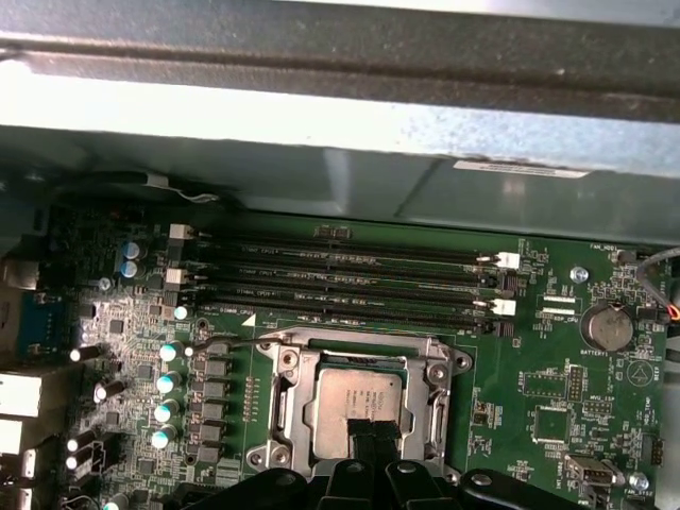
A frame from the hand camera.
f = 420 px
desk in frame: NO
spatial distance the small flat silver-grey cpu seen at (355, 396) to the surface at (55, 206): 17.2 cm
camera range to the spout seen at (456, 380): not in frame
